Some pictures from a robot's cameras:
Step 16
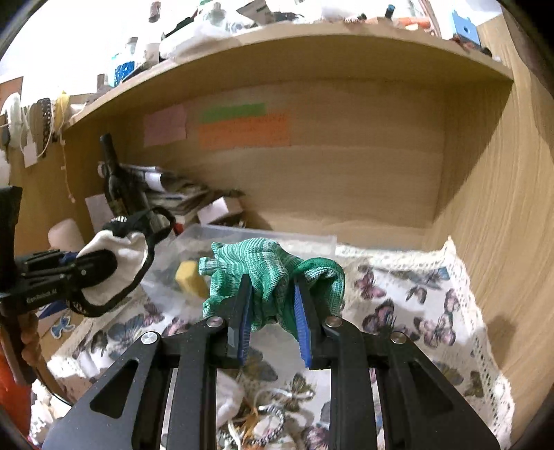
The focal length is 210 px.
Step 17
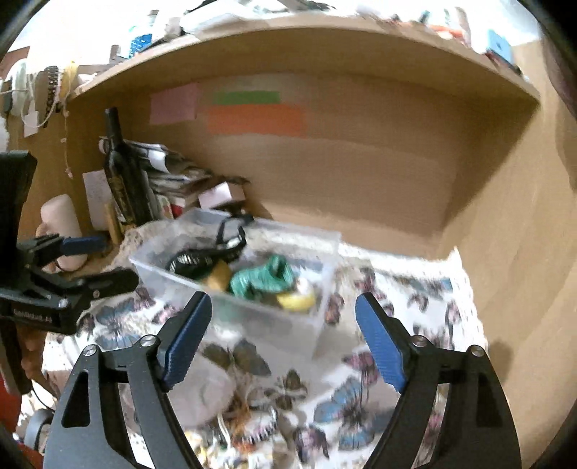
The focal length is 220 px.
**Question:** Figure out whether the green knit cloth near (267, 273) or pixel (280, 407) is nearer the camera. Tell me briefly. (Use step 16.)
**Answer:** That would be the green knit cloth near (267, 273).

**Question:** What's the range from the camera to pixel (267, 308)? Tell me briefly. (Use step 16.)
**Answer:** I'd say 11.2 cm.

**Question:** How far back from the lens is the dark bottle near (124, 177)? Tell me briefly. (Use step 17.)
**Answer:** 31.4 cm, roughly.

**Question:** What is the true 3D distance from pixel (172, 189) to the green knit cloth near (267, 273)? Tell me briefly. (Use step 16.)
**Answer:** About 38.3 cm, straight-line.

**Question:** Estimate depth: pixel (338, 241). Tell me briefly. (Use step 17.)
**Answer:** Roughly 29.3 cm from the viewpoint.

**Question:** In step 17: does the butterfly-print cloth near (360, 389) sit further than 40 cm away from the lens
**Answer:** no

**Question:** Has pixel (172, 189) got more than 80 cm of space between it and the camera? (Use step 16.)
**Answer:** no

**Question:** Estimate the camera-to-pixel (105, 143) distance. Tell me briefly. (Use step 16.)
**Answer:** It's roughly 28.8 cm from the lens.

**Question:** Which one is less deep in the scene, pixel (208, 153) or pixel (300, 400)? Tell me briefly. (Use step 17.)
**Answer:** Looks like pixel (300, 400).

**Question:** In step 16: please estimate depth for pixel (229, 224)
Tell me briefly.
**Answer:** Maybe 44.4 cm.

